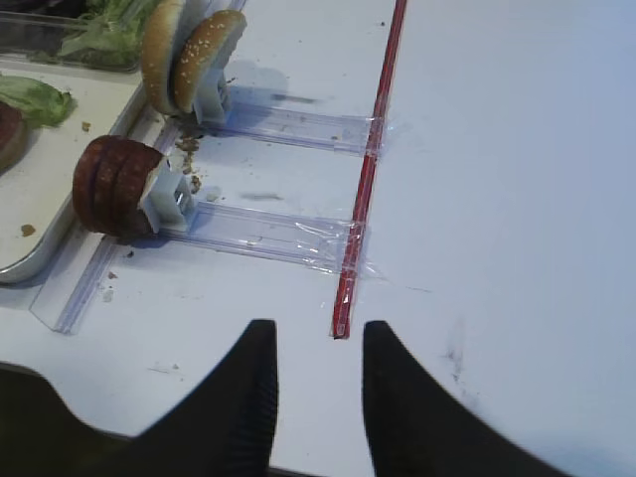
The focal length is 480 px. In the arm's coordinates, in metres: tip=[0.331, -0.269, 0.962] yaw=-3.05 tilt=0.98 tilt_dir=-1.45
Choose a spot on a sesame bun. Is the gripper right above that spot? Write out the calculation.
Sesame bun: at (209, 49)
Where the gripper would land: (330, 467)
Error right in the picture ≈ -0.077 m
Error up in the picture ≈ 0.243 m
Picture right, in the arm's axes = (cos(yaw), sin(yaw)) = (cos(-3.05), sin(-3.05)) = (-0.996, -0.091)
Picture up, in the arm's axes = (-sin(yaw), cos(yaw)) = (0.091, -0.996)
Move = error right * picture right + error up * picture up = -0.077 * (-0.996, -0.091) + 0.243 * (0.091, -0.996) = (0.099, -0.235) m
New position = tip + move = (0.331, -0.269) + (0.099, -0.235) = (0.430, -0.504) m
Distance to move = sqrt(0.099^2 + (-0.235)^2) = 0.255 m
Lined up (within 0.02 m)? 0.255 >= 0.02, so no
